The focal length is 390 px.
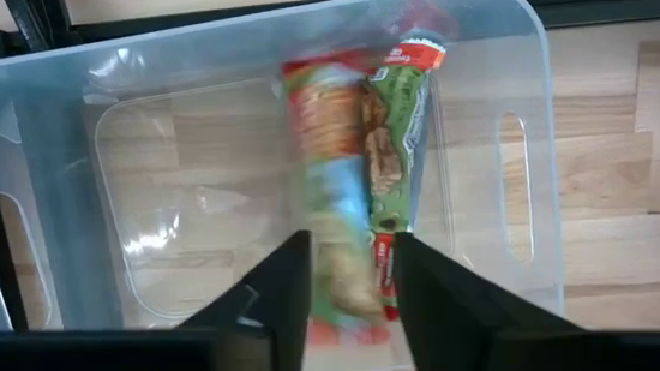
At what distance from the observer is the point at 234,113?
0.198 metres

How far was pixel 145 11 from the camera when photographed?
0.188 m

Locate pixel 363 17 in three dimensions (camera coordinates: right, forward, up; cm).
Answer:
(1.1, 12.7, 5.5)

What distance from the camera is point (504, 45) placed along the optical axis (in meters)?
0.193

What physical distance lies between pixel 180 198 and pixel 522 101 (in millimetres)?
185

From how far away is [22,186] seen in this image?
0.170 m

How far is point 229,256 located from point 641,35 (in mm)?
237

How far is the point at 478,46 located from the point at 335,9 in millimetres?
107

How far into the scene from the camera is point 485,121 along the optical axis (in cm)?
20.0

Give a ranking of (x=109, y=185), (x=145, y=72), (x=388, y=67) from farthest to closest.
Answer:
(x=109, y=185), (x=145, y=72), (x=388, y=67)

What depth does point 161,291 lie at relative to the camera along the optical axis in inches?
8.48

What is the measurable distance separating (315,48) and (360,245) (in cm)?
8.6

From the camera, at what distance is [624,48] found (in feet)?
0.636

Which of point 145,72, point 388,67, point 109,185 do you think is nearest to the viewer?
point 388,67

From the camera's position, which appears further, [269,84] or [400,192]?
[269,84]

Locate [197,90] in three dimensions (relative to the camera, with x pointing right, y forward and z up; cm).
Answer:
(-6.8, 19.6, 4.9)

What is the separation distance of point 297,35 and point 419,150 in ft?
0.280

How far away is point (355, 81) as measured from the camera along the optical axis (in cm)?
16.7

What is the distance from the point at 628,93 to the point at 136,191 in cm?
25.9

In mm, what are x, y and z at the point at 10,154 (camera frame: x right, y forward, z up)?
(-142, 165, 14)

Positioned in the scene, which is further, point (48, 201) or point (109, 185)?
point (109, 185)

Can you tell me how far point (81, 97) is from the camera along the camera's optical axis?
0.188m

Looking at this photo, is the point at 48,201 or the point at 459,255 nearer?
the point at 48,201
